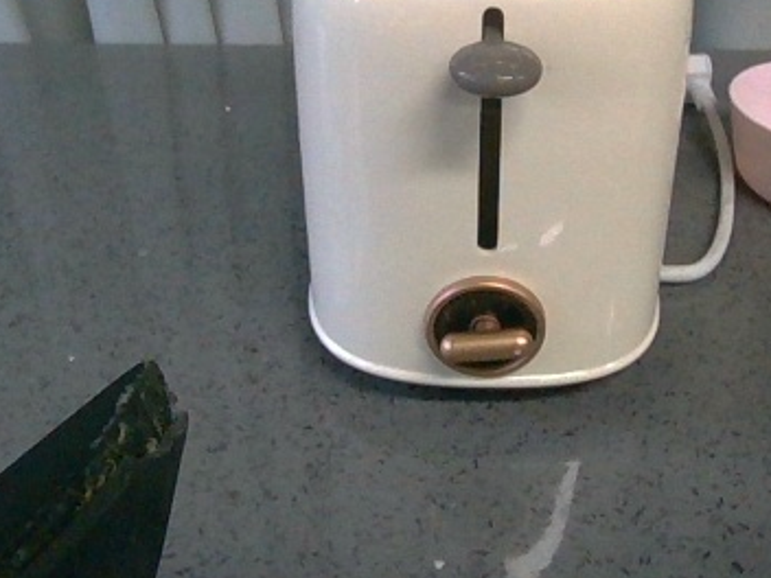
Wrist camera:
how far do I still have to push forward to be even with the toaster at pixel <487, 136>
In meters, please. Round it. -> Still 0.15 meters.
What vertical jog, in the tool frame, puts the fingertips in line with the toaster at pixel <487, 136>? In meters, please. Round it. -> Go 0.04 meters down.
